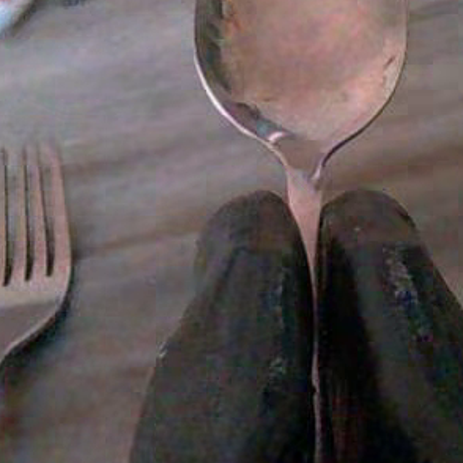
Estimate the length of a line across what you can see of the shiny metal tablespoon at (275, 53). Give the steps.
Actual size ≈ 4.2 cm
Edges: (194, 53), (407, 53)
Size in pixels = 407 - 194 = 213 px
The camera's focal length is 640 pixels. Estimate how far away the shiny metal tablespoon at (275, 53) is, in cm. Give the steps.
Distance from the camera = focal length · actual size / size in pixels = 640 · 4.2 / 213 = 12.6 cm
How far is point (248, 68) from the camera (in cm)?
12.1
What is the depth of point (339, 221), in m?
0.091
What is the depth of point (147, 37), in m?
0.241
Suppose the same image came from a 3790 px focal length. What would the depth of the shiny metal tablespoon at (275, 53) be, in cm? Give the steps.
Distance from the camera = focal length · actual size / size in pixels = 3790 · 4.2 / 213 = 74.7 cm
